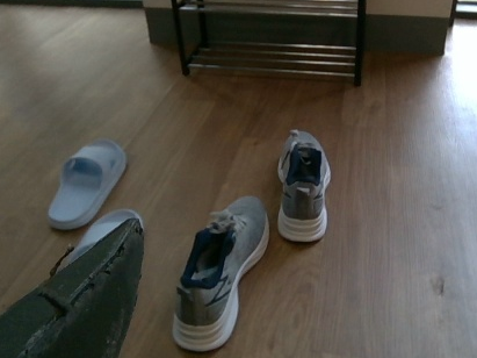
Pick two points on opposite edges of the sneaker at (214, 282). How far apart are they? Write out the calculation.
True size ≈ 25.9 cm
Edges: (187, 349), (249, 196)
Apparent size = √((249 - 187)² + (349 - 196)²) = 165 px
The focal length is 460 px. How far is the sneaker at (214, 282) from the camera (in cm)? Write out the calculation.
Depth = focal length × true size / apparent size = 460 × 25.9 / 165 = 72.2 cm
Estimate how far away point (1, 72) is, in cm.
136.5
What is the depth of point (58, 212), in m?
0.834
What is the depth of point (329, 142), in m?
1.049
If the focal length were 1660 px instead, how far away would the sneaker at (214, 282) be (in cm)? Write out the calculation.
Depth = focal length × true size / apparent size = 1660 × 25.9 / 165 = 260.6 cm
